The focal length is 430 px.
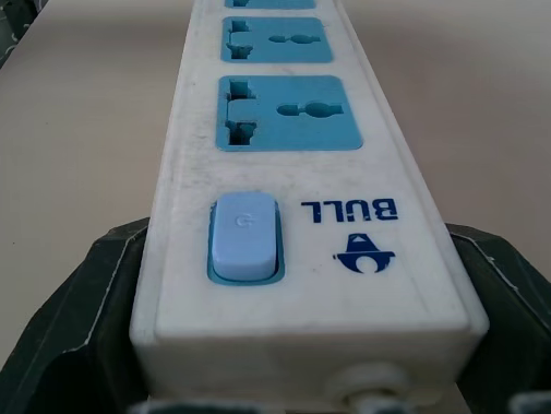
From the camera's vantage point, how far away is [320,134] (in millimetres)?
97

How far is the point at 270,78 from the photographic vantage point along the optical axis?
116mm

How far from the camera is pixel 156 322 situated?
6.3cm

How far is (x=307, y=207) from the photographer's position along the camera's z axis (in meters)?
0.080

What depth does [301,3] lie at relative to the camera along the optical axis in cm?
15.7

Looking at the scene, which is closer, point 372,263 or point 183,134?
point 372,263

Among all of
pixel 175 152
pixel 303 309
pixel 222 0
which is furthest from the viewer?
pixel 222 0

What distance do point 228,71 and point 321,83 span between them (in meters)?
0.026

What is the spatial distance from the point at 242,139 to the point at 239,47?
4.2cm

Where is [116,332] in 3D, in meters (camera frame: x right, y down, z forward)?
(-0.023, 0.018, 0.061)

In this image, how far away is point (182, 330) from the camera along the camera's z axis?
0.063m

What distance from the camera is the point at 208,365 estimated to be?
0.067 m

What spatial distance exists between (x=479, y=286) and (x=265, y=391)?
0.128 feet

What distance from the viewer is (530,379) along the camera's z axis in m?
0.062

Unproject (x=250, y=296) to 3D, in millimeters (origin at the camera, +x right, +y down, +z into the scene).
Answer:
(-4, 14, 67)

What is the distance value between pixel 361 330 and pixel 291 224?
2.2cm

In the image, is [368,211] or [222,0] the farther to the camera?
[222,0]

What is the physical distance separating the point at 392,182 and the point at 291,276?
3.0 centimetres

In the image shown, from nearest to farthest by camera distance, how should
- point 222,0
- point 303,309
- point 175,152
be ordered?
point 303,309 → point 175,152 → point 222,0

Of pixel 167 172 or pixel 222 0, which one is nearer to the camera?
pixel 167 172

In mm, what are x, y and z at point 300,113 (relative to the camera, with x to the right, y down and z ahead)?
(6, -23, 104)

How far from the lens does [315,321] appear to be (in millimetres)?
65
